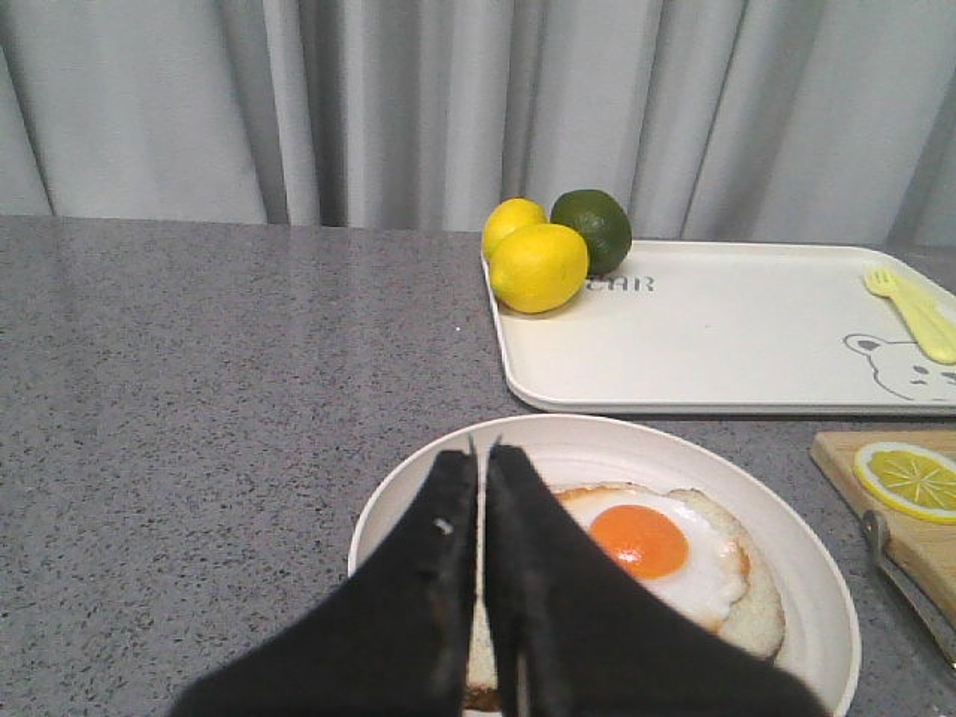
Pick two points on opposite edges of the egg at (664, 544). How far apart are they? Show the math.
True size ≈ 8.2 cm
Edges: (583, 487), (740, 598)
Apparent size = √((740 - 583)² + (598 - 487)²) = 192 px
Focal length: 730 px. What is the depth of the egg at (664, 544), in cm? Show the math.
Depth = focal length · true size / apparent size = 730 · 8.2 / 192 = 31.2 cm
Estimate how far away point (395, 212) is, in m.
0.742
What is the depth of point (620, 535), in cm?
31.2
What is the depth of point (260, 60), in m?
0.660
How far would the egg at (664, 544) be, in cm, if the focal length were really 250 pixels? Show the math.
Depth = focal length · true size / apparent size = 250 · 8.2 / 192 = 10.7 cm
